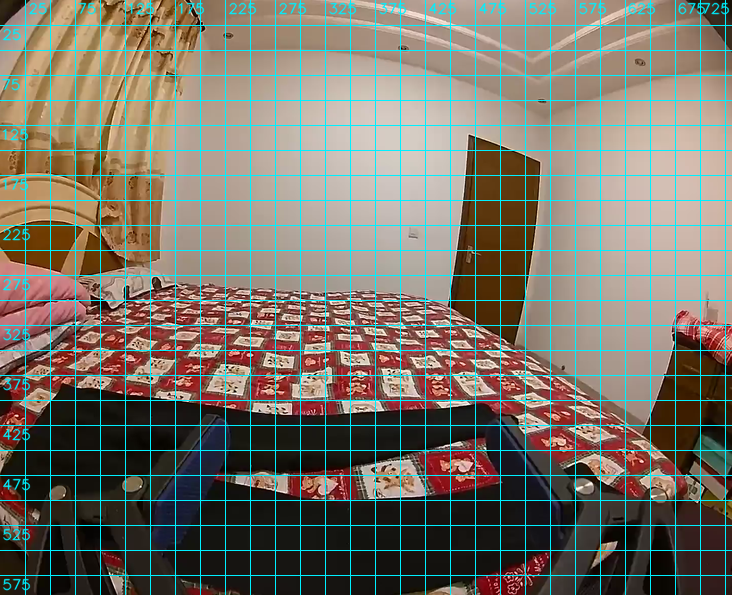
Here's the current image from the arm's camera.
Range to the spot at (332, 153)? 2.44 m.
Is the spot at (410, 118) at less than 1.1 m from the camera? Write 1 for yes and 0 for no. 0
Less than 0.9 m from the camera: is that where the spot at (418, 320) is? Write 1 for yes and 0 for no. 0
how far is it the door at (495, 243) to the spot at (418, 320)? 1.98 m.
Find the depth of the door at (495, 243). 2.84 m.
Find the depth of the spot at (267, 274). 2.52 m.
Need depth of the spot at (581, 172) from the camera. 2.23 m.
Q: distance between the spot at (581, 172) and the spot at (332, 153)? 2.30 m.
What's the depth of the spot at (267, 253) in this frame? 2.49 m.
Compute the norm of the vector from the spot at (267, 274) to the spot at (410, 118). 1.91 m.
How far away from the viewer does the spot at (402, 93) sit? 2.43 m.
